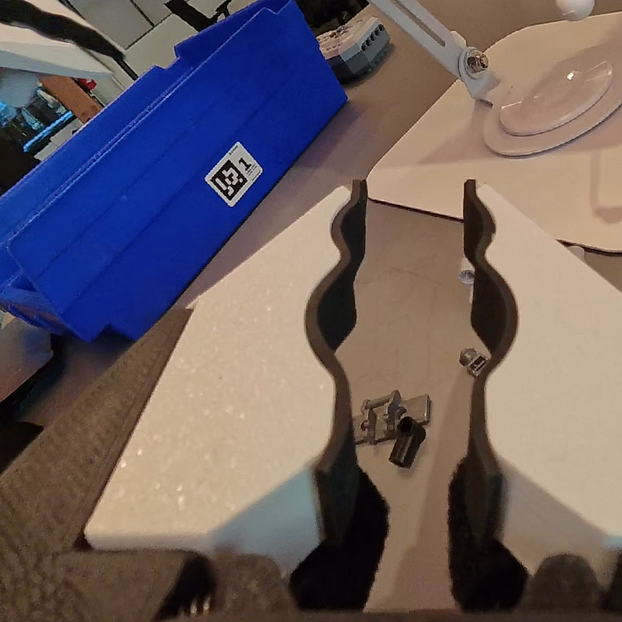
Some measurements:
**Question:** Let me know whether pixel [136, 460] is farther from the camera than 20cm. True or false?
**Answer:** False.

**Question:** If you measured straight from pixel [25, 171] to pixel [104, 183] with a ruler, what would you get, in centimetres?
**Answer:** Around 205.1cm.

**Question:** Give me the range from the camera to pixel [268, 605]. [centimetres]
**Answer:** Around 6.1cm.

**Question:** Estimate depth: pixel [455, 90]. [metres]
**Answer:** Around 0.380m.

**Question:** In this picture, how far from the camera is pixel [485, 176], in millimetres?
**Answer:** Around 293mm.

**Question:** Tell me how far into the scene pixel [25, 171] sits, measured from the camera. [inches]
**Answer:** Around 87.9in.

